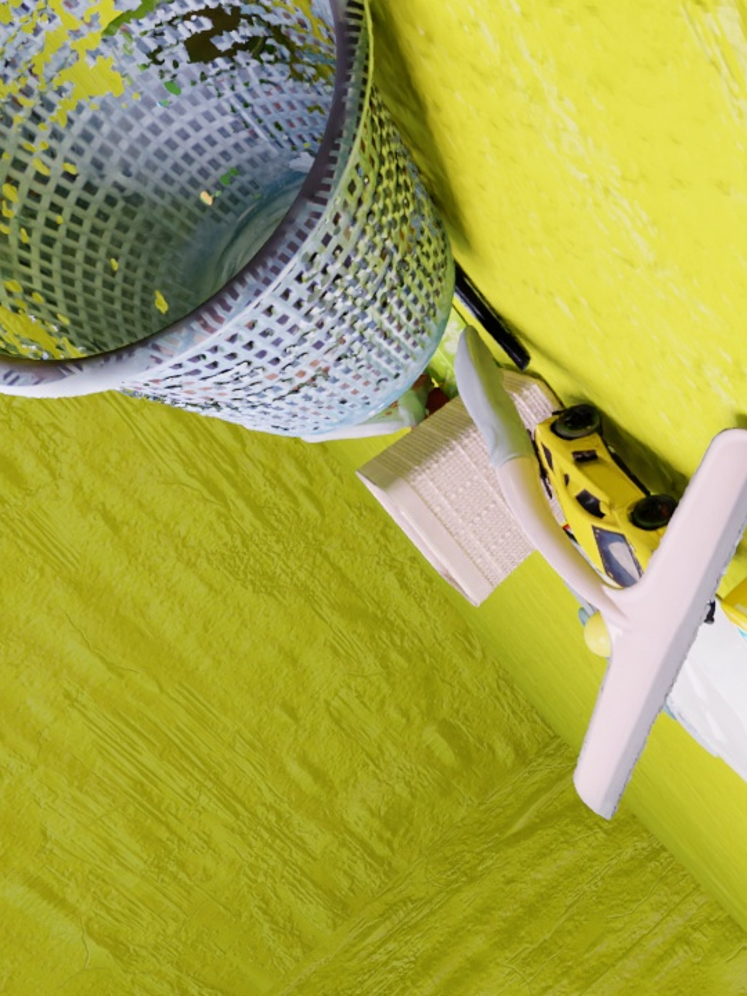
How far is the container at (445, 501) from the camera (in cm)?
74.9
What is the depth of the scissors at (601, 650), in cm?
116.8
